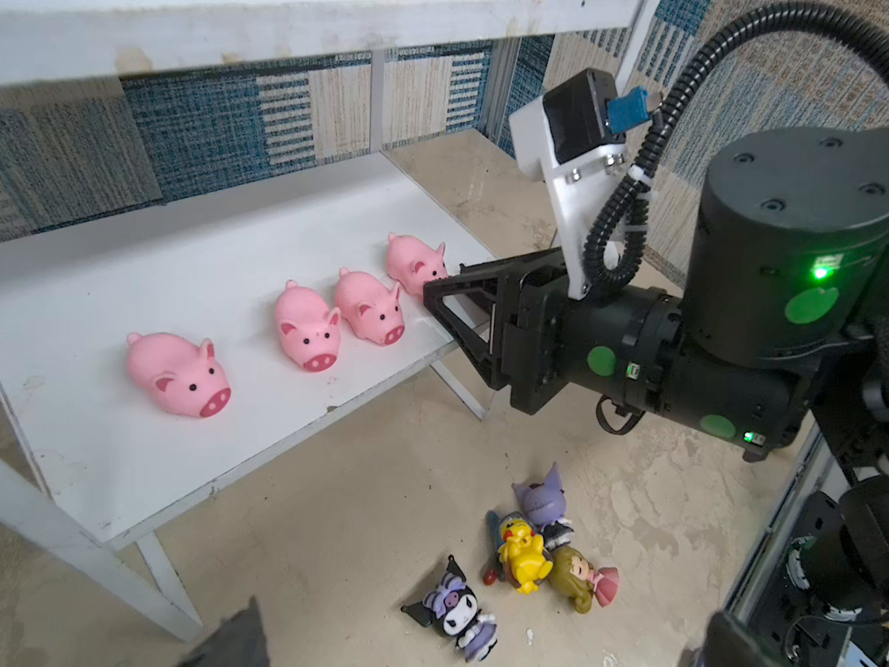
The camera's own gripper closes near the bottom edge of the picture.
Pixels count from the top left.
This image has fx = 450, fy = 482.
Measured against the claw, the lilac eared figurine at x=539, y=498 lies right.
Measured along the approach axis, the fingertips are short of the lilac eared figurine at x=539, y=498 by 24.3 cm.
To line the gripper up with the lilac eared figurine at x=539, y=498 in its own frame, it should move 5.0 cm to the right and 16.9 cm down.
